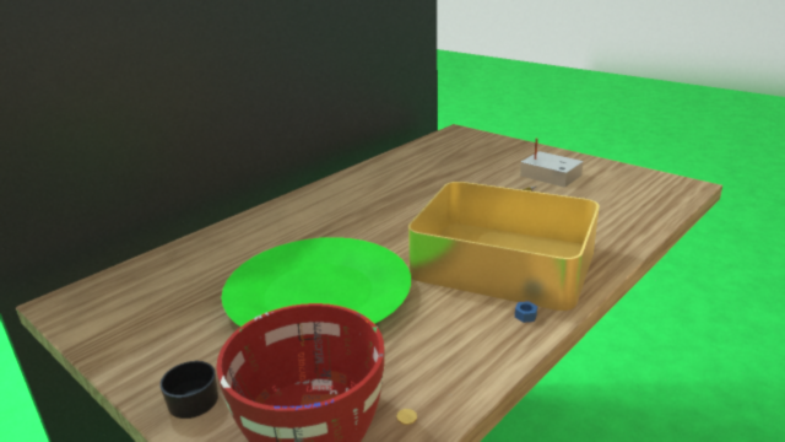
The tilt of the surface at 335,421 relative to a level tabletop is 84 deg.
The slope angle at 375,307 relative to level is 17 deg.
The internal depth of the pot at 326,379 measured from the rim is 9 cm.
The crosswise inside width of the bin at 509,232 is 18 cm.
